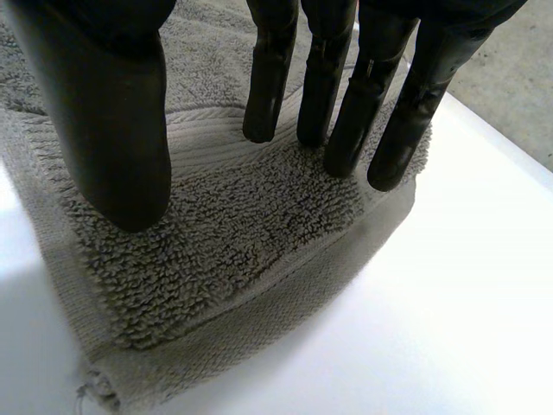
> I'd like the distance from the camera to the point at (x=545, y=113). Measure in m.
0.537
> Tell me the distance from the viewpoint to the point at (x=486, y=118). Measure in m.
0.587
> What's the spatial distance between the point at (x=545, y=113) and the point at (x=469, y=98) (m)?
0.113
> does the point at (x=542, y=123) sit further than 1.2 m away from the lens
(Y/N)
N
